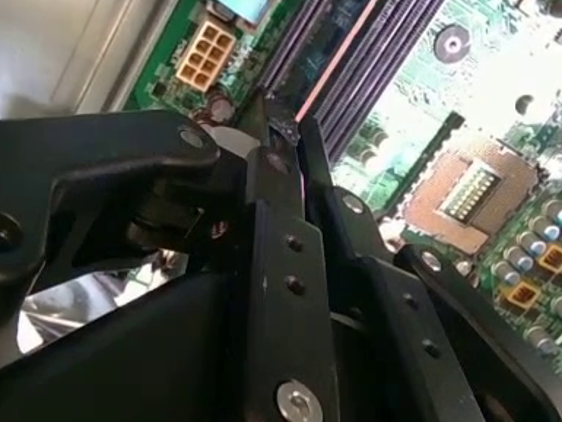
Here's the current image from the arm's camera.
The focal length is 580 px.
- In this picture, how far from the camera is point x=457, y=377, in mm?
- approx. 84 millimeters
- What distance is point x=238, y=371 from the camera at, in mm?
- approx. 68 millimeters
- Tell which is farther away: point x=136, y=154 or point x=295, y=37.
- point x=295, y=37
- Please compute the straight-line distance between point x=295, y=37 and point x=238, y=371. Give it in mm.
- approx. 121 millimeters
